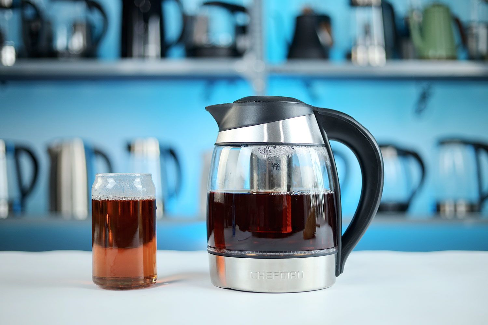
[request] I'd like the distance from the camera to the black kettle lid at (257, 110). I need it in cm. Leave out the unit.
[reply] 106
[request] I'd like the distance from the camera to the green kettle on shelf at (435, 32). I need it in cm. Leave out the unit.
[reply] 217
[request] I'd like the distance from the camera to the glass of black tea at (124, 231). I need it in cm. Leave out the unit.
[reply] 105
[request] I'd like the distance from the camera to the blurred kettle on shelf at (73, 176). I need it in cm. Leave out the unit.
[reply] 213
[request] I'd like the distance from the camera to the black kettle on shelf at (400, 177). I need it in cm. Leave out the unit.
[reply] 216
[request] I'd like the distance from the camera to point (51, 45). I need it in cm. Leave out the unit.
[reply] 216
